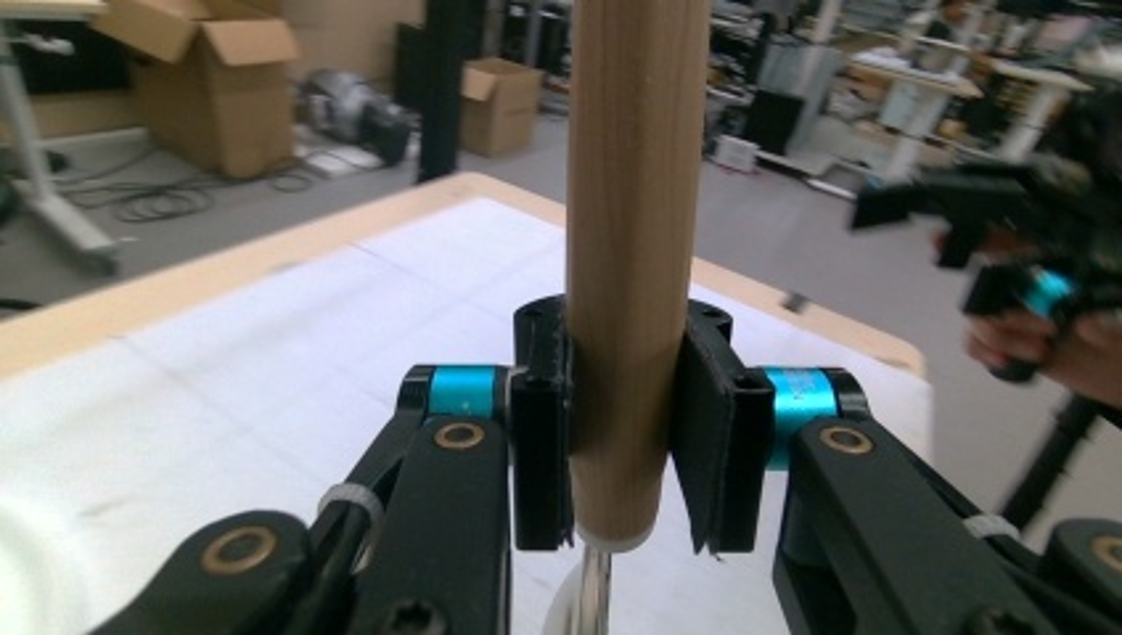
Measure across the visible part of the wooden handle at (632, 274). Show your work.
Real span ≈ 1.9 cm
Endpoints: (566, 272), (685, 277)
Span in the image = √((685 − 566)² + (277 − 272)²) = 119 px
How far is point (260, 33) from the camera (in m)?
1.853
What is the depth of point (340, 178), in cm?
223.9
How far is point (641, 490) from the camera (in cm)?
10.5
